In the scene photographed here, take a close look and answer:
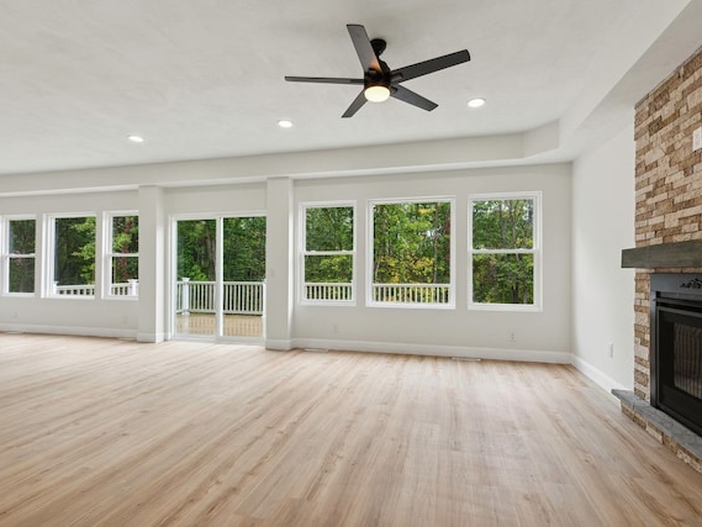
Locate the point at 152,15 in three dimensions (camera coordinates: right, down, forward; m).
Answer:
(-1.27, -1.59, 2.57)

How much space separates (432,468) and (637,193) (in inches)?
108

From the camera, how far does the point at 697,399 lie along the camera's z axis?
247cm

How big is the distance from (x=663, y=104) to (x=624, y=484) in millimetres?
2588

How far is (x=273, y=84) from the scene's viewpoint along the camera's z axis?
11.7 ft

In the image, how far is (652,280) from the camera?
9.58ft

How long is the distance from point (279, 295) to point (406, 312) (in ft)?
6.15

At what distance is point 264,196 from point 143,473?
4.53 m

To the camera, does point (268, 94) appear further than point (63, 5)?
Yes

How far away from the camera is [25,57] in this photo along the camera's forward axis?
3092 mm

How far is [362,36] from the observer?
227cm

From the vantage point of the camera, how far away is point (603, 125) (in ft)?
12.0

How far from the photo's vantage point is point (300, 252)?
6.07 metres

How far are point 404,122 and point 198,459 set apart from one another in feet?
12.4

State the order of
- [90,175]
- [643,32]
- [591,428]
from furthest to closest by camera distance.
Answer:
[90,175] → [591,428] → [643,32]

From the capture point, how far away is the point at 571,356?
4.95 metres

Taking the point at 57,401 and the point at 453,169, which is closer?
the point at 57,401

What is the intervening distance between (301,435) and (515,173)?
13.8ft

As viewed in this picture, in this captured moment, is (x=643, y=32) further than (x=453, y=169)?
No

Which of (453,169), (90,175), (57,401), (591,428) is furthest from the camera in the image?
(90,175)

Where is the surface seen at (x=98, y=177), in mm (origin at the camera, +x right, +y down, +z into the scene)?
(-4190, -1433, 6669)

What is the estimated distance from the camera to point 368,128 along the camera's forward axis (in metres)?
4.69

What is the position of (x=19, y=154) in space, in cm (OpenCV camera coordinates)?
(-481, -157, 585)
